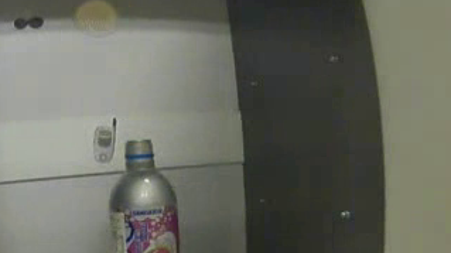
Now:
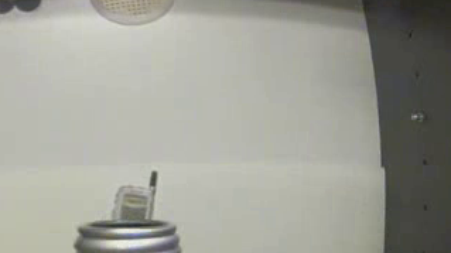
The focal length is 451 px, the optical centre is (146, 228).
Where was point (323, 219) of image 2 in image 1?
[210, 142]
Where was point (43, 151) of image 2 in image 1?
[53, 110]
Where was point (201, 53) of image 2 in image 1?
[136, 53]
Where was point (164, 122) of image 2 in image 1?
[118, 93]
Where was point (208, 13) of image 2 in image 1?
[139, 30]
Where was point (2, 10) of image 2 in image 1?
[19, 27]
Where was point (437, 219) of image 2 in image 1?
[268, 136]
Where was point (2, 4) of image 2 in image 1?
[19, 23]
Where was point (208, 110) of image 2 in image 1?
[141, 86]
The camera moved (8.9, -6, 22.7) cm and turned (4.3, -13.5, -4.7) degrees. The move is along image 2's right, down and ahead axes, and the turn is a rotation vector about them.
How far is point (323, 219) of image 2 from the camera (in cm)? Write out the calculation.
Same point in image 1: (210, 142)
Lens distortion: too large to triangulate
Estimated depth ≈ 28.0 cm
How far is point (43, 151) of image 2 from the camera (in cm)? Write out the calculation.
Same point in image 1: (53, 110)
Lens distortion: too large to triangulate
Estimated depth ≈ 27.9 cm
